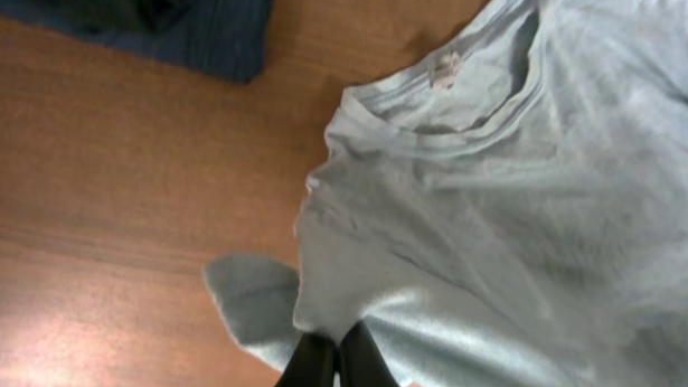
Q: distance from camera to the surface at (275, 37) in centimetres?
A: 27.0 cm.
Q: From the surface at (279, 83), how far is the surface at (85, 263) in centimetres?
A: 20.8 cm.
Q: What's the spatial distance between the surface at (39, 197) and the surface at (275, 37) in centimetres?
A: 21.8 cm.
